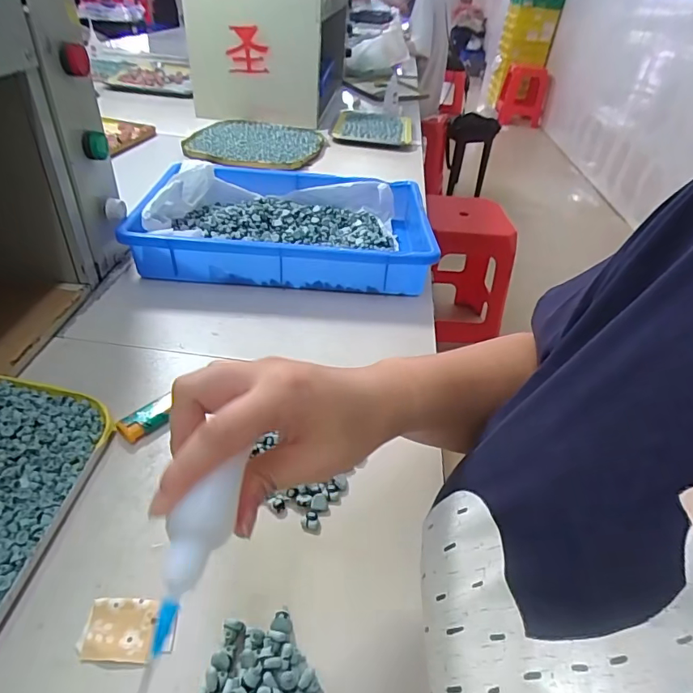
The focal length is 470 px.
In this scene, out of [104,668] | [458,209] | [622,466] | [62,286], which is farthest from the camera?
[458,209]

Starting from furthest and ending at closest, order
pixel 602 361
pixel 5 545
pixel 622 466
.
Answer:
pixel 5 545, pixel 602 361, pixel 622 466

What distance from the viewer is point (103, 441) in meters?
0.36

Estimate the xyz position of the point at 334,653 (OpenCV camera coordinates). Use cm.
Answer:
(-0.7, 17.7, 26.8)

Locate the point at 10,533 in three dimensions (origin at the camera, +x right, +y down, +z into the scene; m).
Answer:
(-0.214, 0.119, 0.296)

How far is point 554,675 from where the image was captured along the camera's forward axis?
16.8cm

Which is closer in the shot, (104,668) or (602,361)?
(602,361)

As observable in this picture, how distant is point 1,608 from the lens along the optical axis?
0.26 metres

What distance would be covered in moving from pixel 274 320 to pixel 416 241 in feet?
0.91

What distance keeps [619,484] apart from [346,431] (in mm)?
119

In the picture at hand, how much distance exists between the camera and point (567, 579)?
186 millimetres

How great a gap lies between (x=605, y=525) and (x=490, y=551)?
54mm

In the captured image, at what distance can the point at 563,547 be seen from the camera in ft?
0.63

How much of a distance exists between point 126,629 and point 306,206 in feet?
1.89

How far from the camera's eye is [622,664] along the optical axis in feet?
0.52

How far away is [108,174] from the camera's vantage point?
52.3 centimetres

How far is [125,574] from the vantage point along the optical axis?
0.29m

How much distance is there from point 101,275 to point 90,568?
14.02 inches

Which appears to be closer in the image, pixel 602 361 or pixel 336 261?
pixel 602 361

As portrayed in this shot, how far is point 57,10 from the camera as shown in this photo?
1.378 feet

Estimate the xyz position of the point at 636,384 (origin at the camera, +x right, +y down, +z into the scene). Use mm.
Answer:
(124, 16, 198)

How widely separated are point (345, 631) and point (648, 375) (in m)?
0.22

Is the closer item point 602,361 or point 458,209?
point 602,361
